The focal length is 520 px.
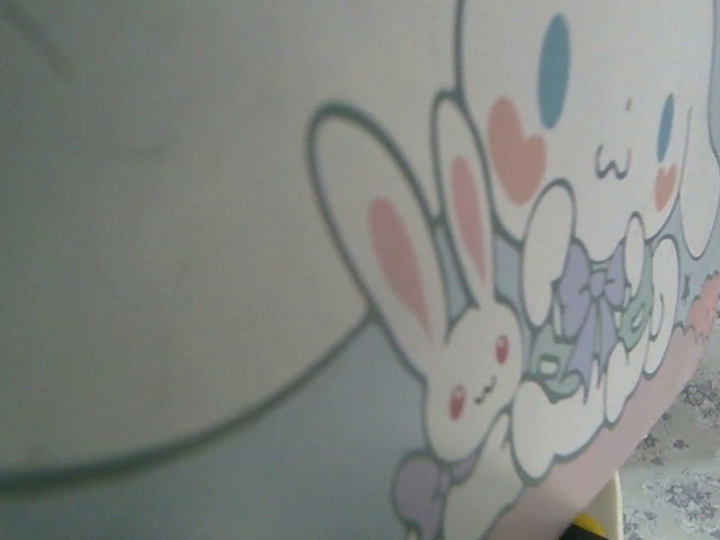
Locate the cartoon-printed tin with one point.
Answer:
(184, 222)

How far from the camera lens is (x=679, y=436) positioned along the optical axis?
597 millimetres

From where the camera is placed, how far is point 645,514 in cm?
59.8

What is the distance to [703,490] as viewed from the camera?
578 millimetres

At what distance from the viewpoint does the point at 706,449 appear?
1.916ft

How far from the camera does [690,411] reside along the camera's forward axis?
0.598 metres
